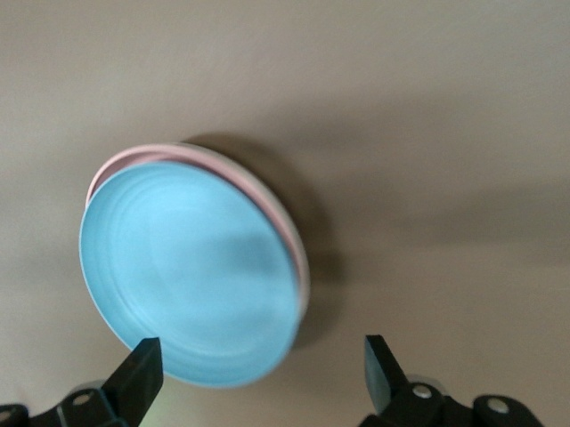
depth from camera for the spot at <352, 13>
[centimetres] Roughly is fine. 19
closest to cam between the spot at <124, 284> and the pink plate at pixel <126, 160>? pink plate at pixel <126, 160>
Is there a blue plate in view? Yes.
How far does the spot at <337, 380> lie from the point of view of this shot, in centimetres? Roughly is fine. 29
